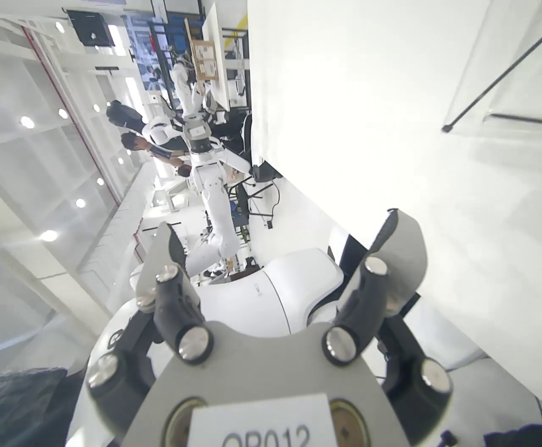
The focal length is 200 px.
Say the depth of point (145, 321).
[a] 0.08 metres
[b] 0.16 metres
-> [a] 0.08 metres
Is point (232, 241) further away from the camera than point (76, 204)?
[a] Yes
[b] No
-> [b] No
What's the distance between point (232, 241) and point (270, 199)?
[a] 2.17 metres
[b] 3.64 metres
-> [a] 2.17 metres
